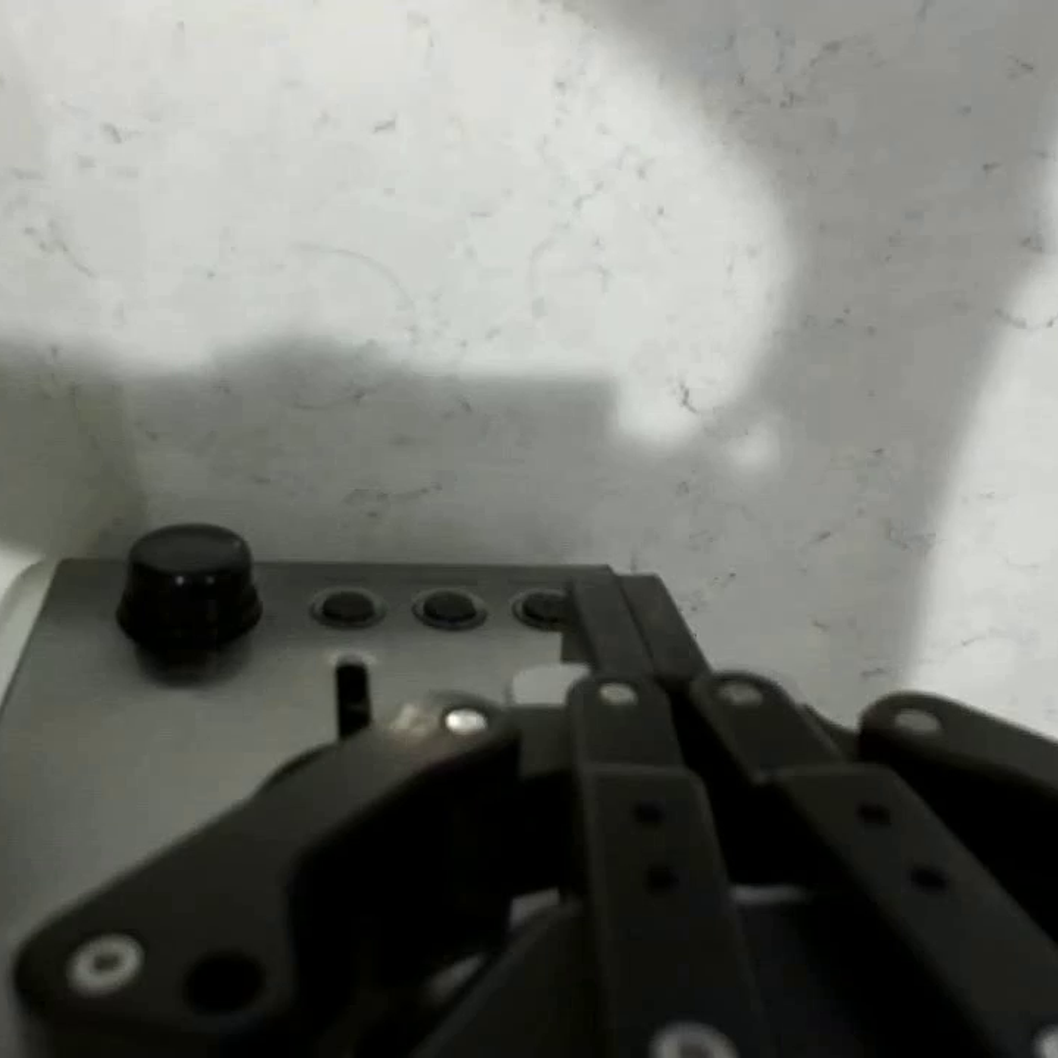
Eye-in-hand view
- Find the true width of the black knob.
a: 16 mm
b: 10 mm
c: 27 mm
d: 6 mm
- c: 27 mm
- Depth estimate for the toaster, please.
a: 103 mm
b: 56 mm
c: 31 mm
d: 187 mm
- d: 187 mm
